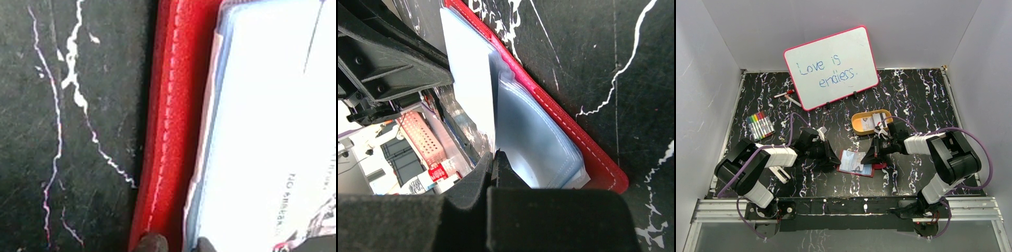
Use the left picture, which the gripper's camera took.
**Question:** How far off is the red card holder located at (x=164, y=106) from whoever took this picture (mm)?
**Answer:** Roughly 129 millimeters.

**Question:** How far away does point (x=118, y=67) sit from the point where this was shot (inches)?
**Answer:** Close to 4.7 inches.

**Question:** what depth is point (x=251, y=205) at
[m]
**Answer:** Close to 0.166 meters.

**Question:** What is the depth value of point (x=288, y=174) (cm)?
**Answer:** Close to 17.8 centimeters.

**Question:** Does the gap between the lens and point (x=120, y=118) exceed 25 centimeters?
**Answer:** nope

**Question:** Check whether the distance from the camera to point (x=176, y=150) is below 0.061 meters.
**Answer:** nope

